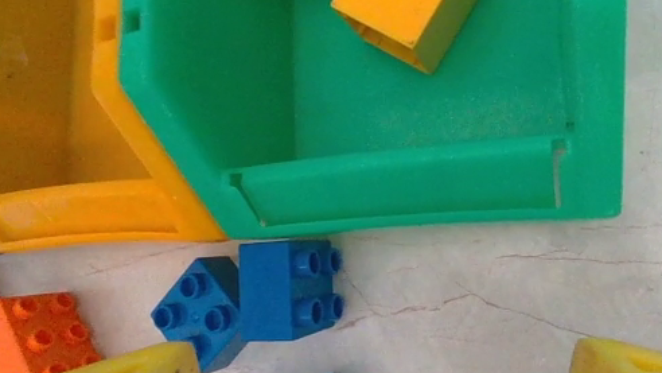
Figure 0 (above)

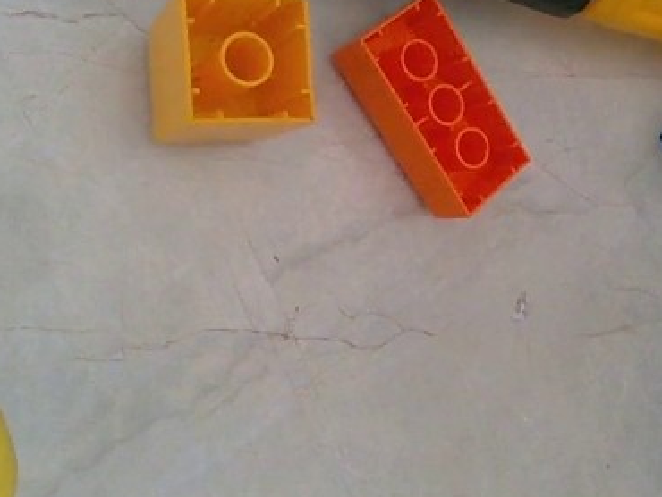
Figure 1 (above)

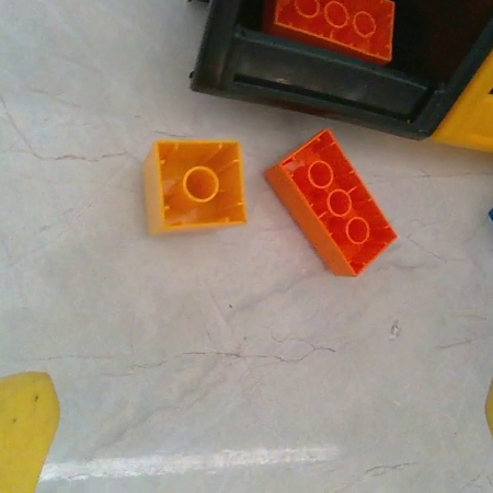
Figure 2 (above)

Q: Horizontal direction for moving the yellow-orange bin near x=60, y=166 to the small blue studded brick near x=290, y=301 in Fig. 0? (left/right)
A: right
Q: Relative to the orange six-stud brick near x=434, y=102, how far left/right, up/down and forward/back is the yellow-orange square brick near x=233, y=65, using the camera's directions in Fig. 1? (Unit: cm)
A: left 5.5 centimetres, then up 0.4 centimetres, then back 4.9 centimetres
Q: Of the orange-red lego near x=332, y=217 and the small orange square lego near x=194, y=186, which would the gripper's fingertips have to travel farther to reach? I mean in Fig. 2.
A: the orange-red lego
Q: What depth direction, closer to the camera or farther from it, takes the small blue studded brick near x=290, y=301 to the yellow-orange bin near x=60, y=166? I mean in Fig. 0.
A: farther
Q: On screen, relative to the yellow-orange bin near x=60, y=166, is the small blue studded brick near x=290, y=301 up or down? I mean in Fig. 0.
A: down
